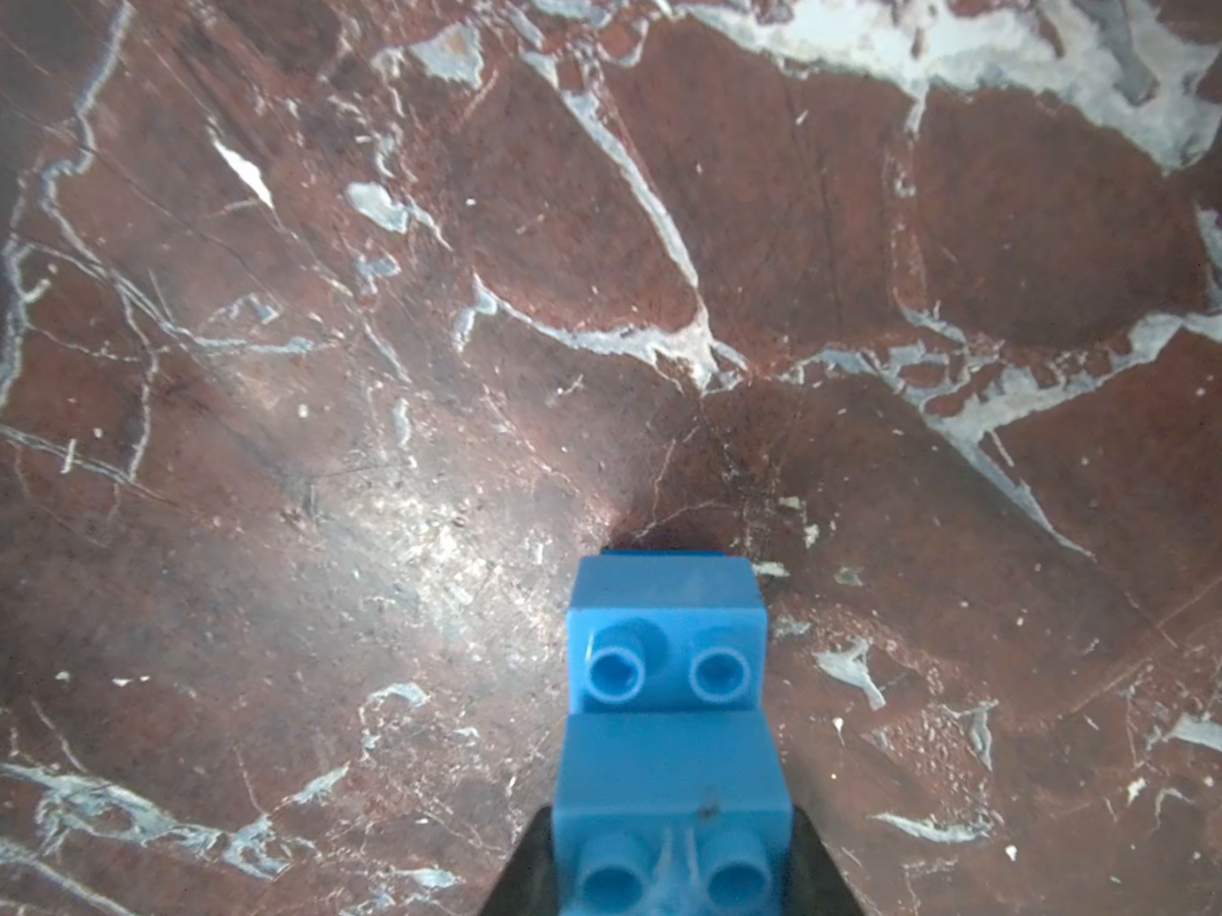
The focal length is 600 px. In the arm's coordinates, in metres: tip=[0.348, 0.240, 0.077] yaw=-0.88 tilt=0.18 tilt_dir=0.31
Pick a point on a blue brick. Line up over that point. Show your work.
Blue brick: at (664, 613)
Where the gripper would land: (669, 836)
Offset right in the image ≈ -0.001 m
Offset up in the image ≈ 0.032 m
Image right, in the arm's axes = (cos(yaw), sin(yaw)) = (cos(-0.88), sin(-0.88)) = (0.637, -0.771)
Image up, in the arm's axes = (-sin(yaw), cos(yaw)) = (0.771, 0.637)
Move = offset right × image right + offset up × image up = -0.001 × (0.637, -0.771) + 0.032 × (0.771, 0.637) = (0.024, 0.021) m
Target = tip + move = (0.348, 0.240) + (0.024, 0.021) = (0.372, 0.261) m
Distance to move = √(0.024² + 0.021²) = 0.032 m
Lined up before the move (within 0.02 m)? 0.032 ≥ 0.02, so no
